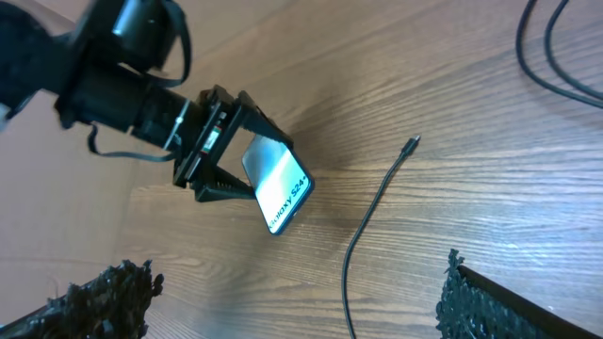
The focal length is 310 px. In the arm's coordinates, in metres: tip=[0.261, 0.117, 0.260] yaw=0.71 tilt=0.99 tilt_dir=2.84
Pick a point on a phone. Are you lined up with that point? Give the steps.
Phone: at (281, 180)
Spot straight below the gripper: (477, 284)
Offset right in the picture ~ -0.151 m
Offset up in the picture ~ 0.106 m
Picture right, in the arm's axes = (cos(yaw), sin(yaw)) = (cos(0.71), sin(0.71)) = (0.758, 0.652)
Picture up, in the arm's axes = (-sin(yaw), cos(yaw)) = (-0.652, 0.758)
Move = offset right * picture right + offset up * picture up = -0.151 * (0.758, 0.652) + 0.106 * (-0.652, 0.758) = (-0.184, -0.018) m
Goal = tip + move = (0.261, 0.117) + (-0.184, -0.018) = (0.077, 0.099) m
Distance to move = sqrt((-0.184)**2 + (-0.018)**2) = 0.185 m
Lined up (within 0.02 m)? 0.185 >= 0.02, so no
